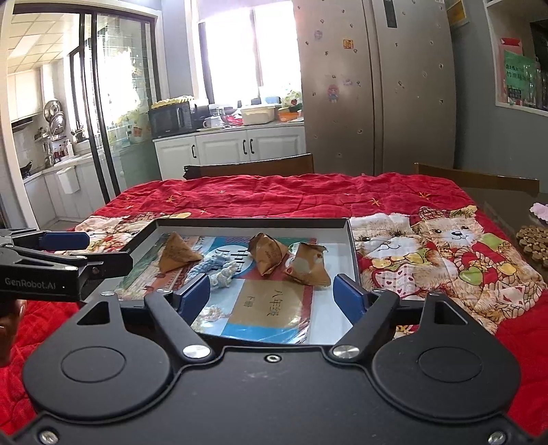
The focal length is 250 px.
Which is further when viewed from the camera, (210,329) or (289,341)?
(210,329)

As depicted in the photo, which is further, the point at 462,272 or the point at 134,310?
the point at 462,272

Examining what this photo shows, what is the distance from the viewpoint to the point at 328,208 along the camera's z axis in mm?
469

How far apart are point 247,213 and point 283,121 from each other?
1554 mm

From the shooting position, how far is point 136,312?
77 millimetres

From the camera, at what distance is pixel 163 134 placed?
6.670 feet

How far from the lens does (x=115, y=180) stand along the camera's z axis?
1.757 meters

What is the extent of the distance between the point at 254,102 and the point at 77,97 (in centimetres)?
274.8

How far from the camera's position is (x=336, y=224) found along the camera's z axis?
35.6 centimetres

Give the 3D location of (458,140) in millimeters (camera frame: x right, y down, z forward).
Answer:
(1118, -447, 1189)

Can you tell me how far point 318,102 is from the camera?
1.286 meters

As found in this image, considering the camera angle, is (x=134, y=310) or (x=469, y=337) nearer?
(x=469, y=337)

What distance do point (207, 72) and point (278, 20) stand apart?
33.13 inches

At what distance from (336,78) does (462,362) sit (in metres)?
1.425

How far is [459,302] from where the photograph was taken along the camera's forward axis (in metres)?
0.218

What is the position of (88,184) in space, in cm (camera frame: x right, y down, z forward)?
(-194.1, -32.6, 217.7)

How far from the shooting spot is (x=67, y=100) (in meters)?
2.543

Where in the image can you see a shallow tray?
(350, 247)
